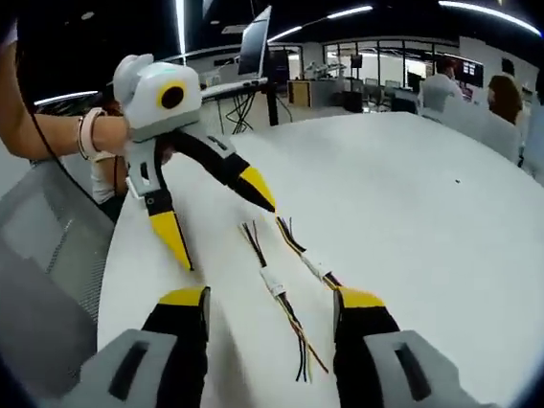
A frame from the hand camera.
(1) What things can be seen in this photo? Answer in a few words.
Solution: Grippers, wire bundles, white table, chairs, monitor, people
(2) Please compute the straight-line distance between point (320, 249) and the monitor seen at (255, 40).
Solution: About 66.8 cm
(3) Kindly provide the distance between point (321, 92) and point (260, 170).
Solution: About 481.0 cm
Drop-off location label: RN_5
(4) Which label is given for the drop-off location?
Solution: The drop-off location label is RN_5.
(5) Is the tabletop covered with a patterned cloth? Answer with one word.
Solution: No
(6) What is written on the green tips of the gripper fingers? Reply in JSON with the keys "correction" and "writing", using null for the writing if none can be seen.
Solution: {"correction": "The gripper fingertips are yellow, not green.", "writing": null}
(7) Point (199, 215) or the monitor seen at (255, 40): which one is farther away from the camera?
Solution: The monitor seen at (255, 40)
